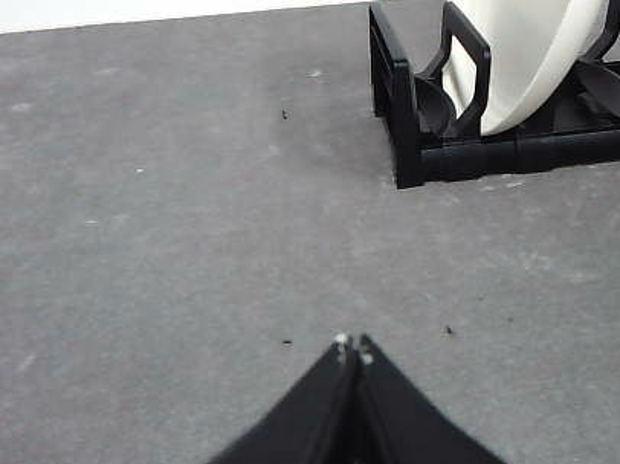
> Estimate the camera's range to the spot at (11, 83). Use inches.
23.7 inches.
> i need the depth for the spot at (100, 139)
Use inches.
19.3 inches.
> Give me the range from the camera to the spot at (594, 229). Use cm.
35.2 centimeters.
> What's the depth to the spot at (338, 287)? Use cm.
33.3 centimeters.
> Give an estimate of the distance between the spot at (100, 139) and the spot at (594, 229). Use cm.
33.0 centimeters.
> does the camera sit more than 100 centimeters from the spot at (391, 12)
No.
